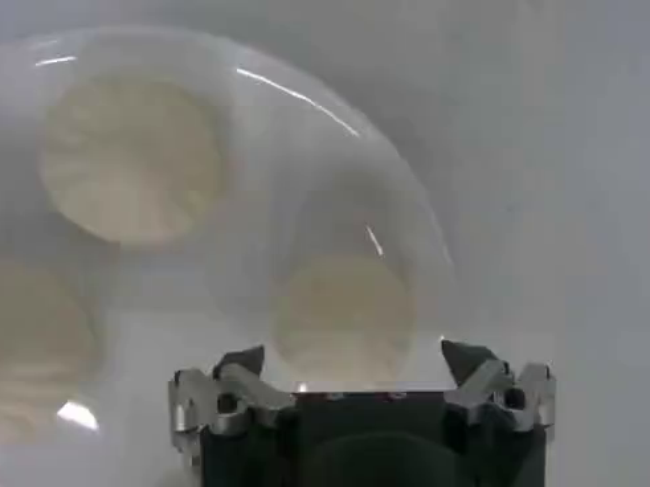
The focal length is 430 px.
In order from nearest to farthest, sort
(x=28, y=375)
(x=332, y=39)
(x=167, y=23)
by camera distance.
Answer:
(x=28, y=375)
(x=167, y=23)
(x=332, y=39)

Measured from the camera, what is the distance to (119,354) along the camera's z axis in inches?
8.79

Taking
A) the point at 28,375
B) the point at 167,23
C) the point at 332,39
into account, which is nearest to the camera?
the point at 28,375

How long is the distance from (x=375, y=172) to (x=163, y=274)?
129mm

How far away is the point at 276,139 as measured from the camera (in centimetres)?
23.7

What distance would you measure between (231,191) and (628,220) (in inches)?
11.70

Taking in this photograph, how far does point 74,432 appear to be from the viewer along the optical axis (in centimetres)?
21.7

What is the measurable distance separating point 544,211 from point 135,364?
10.98 inches

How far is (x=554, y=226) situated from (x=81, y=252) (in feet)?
0.979

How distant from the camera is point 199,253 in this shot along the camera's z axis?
0.767ft

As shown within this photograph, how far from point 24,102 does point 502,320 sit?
29.7 centimetres

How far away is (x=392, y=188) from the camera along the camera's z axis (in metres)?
0.251

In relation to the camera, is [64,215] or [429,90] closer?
[64,215]

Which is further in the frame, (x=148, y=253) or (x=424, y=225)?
(x=424, y=225)

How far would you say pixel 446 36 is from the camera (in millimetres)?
282

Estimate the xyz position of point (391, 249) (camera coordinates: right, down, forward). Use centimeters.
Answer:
(4.0, 0.4, 25.8)

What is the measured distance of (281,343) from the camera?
24.5 centimetres

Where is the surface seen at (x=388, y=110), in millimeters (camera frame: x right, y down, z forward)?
(40, -83, 270)

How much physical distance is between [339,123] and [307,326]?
0.115 m

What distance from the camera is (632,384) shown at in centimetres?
32.4

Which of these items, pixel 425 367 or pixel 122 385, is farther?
pixel 425 367

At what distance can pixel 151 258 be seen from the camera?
22.7cm

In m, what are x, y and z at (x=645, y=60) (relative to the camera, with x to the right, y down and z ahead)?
(0.251, -0.143, 0.329)
